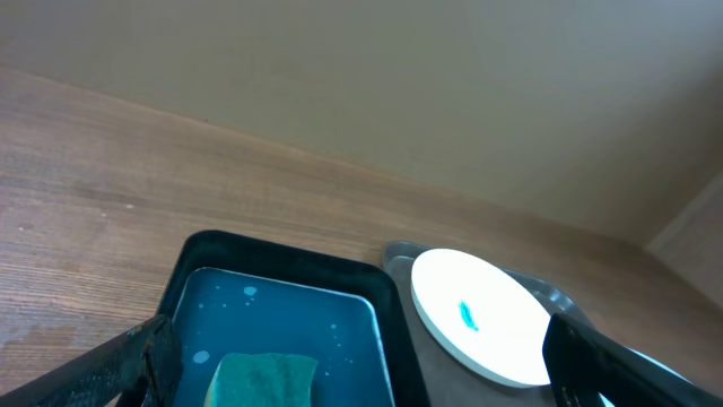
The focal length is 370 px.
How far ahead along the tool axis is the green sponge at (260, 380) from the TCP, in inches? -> 3.3 in
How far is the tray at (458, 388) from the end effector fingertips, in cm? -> 27.3 cm
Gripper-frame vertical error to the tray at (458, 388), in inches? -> 8.4 in down
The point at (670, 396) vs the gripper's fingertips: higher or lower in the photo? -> Lower
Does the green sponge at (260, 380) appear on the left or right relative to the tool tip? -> Left
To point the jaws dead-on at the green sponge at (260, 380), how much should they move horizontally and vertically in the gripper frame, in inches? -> 2.5 in to the left; 5.0 in down
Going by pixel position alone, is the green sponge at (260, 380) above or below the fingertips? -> Below
